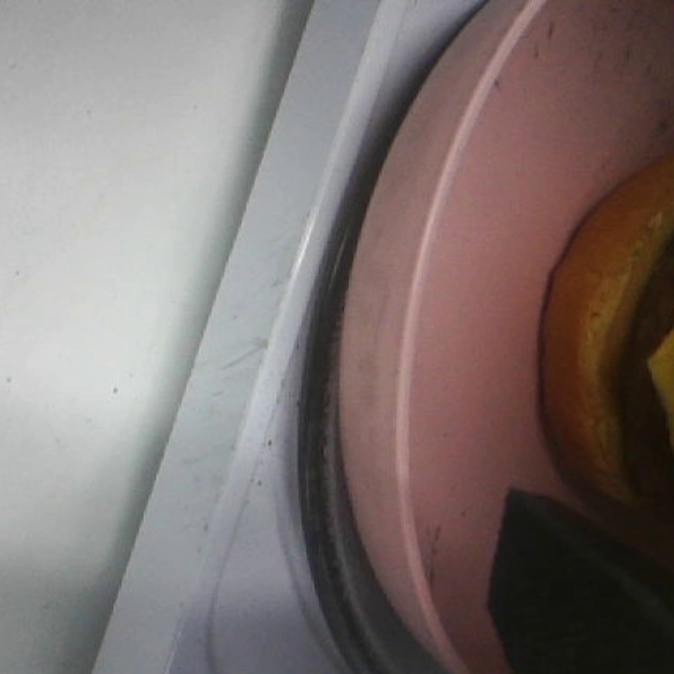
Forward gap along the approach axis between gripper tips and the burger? About 11.2 centimetres
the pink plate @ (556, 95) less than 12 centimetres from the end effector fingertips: Nope
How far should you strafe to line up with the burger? Right 12.1 centimetres
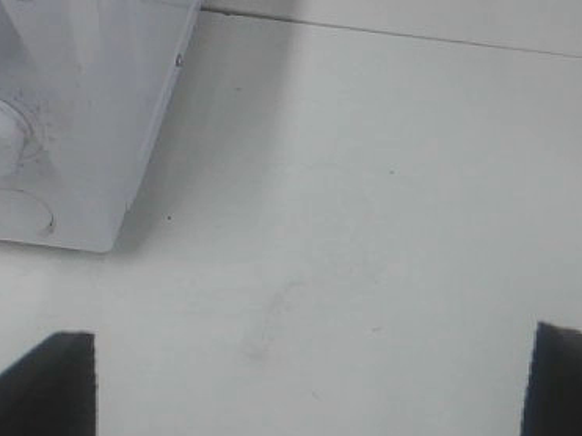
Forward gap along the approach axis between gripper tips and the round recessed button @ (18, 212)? About 27.6 centimetres
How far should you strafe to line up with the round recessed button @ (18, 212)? Left 14.6 centimetres
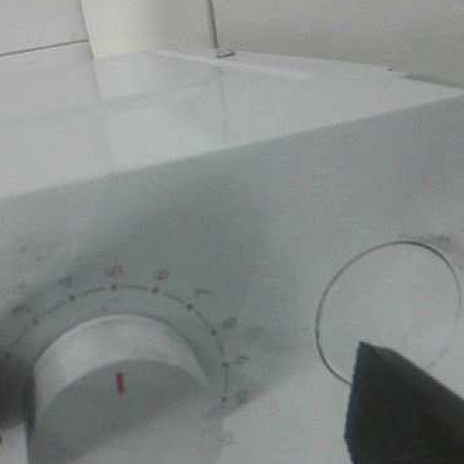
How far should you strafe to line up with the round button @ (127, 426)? Left 0.8 centimetres
